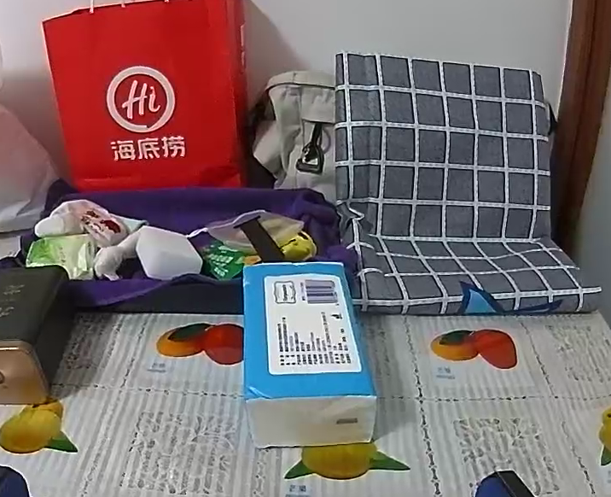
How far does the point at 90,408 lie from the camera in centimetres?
38.5

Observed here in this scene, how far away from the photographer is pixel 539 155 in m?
0.60

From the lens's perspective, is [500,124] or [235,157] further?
[235,157]

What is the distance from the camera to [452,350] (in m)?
0.45

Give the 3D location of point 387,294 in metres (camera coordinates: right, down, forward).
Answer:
(0.077, 0.042, 0.488)

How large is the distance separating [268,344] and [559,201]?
0.61 meters

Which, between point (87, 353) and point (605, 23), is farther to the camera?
point (605, 23)

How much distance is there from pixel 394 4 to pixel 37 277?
0.56 metres

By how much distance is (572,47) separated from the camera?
67.5 cm

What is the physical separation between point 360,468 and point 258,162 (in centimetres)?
45.8

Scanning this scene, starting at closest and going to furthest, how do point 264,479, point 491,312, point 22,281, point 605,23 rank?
point 264,479 → point 22,281 → point 491,312 → point 605,23

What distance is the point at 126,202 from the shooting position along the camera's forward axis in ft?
2.11

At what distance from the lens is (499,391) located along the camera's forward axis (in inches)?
16.23

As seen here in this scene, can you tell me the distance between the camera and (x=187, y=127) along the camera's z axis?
2.036 ft

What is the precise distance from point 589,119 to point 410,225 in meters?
0.37

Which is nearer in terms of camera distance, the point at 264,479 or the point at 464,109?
the point at 264,479

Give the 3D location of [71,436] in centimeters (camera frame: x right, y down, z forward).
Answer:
(-18.1, 14.3, 35.9)

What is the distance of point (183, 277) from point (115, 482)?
0.655 feet

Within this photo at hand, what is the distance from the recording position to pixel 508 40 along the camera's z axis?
0.69 meters

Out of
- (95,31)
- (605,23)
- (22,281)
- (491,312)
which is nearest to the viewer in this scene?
(22,281)

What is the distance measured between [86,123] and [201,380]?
382 millimetres

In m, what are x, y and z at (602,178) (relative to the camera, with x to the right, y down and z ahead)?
(0.445, -0.118, 0.697)

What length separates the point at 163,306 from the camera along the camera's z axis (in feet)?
1.60
